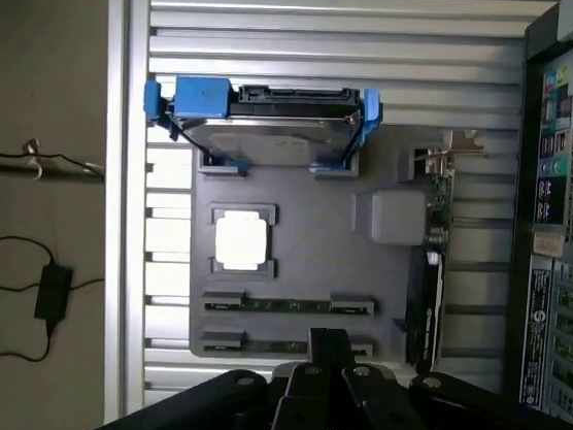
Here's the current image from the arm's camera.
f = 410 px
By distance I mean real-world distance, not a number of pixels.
the point at (170, 105) to the point at (131, 343) dist	25 centimeters.
the point at (131, 343) depth	37 centimeters.
far object the point at (256, 71) vs the point at (170, 105)	The point at (256, 71).
the point at (156, 176) z distance from camera	37 centimeters.
depth at the point at (241, 363)	37 centimeters.
distance between the point at (156, 176) and the point at (137, 5)	15 centimeters.
distance camera to the point at (300, 160)	31 centimeters.
